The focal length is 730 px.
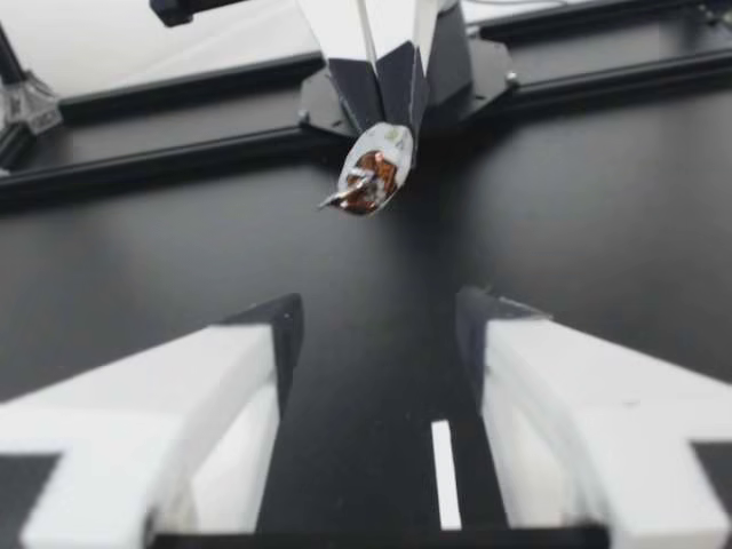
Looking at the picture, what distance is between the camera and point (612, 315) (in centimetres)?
42.9

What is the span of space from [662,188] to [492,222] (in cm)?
12.2

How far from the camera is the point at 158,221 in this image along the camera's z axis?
0.61m

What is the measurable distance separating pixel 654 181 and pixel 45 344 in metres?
0.45

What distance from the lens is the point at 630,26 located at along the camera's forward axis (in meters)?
0.73

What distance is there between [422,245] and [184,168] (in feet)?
0.89

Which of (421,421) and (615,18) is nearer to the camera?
(421,421)

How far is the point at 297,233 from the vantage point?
55.6cm

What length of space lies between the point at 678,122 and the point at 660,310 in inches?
8.56

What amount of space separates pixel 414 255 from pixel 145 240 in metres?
0.23

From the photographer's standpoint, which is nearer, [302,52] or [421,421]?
[421,421]

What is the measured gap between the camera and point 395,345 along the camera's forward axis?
1.456 feet

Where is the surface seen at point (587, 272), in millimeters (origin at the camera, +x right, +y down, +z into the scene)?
(125, 1, 462)

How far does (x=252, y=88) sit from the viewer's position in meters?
0.79

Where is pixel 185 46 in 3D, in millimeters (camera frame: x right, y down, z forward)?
(-249, -276, 894)

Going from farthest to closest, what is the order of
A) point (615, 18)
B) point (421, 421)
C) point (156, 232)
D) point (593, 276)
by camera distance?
1. point (615, 18)
2. point (156, 232)
3. point (593, 276)
4. point (421, 421)

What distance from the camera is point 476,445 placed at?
37.7cm

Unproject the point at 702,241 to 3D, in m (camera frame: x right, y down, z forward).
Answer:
(0.199, -0.018, 0.463)

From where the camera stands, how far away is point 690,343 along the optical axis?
40.1cm

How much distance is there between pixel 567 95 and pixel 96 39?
1.835 ft

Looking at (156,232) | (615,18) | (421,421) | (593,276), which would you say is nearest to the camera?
(421,421)

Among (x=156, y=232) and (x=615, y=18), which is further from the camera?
(x=615, y=18)

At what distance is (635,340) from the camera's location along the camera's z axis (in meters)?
0.41
